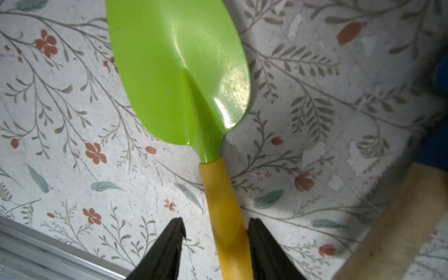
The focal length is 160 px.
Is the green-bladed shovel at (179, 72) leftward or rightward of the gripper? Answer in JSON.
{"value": "left"}

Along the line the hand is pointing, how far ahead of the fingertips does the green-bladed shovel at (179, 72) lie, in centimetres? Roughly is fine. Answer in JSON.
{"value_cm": 4}

